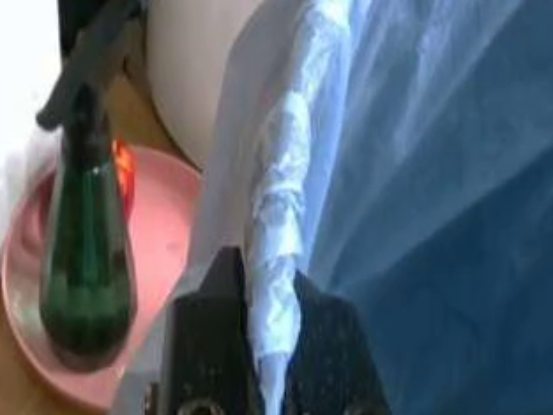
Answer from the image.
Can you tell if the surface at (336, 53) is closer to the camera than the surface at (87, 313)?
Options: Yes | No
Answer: Yes
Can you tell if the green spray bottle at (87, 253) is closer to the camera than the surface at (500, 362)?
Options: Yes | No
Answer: No
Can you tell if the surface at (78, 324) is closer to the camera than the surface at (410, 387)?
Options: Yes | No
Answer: No
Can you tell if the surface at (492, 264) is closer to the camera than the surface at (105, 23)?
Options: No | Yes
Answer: Yes
